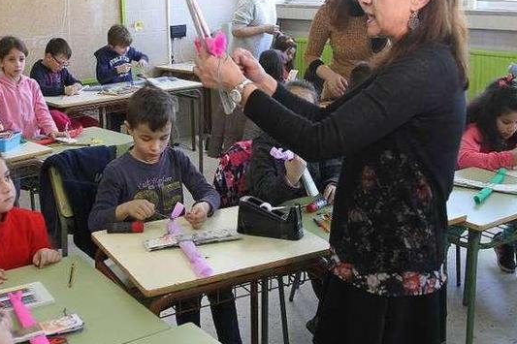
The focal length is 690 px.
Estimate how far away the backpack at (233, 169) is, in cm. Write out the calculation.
Edge pixels: (236, 142), (226, 206)
Real span ≈ 27.7 cm
Span in pixels = √((236 - 226)² + (206 - 142)²) = 65 px
Depth = focal length · real span / span in pixels = 690 · 27.7 / 65 = 294.0 cm
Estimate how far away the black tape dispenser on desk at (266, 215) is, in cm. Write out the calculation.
Edge pixels: (237, 215), (302, 223)
Real span ≈ 21.1 cm
Span in pixels = √((302 - 237)² + (223 - 215)²) = 65 px
Depth = focal length · real span / span in pixels = 690 · 21.1 / 65 = 224.0 cm
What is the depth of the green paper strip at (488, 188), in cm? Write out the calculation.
Edge pixels: (506, 169), (475, 203)
Real span ≈ 18.5 cm
Span in pixels = √((506 - 475)² + (203 - 169)²) = 46 px
Depth = focal length · real span / span in pixels = 690 · 18.5 / 46 = 277.5 cm
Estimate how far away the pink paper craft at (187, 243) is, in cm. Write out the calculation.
Edge pixels: (195, 204), (205, 277)
Real span ≈ 21.4 cm
Span in pixels = √((205 - 195)² + (277 - 204)²) = 74 px
Depth = focal length · real span / span in pixels = 690 · 21.4 / 74 = 199.5 cm
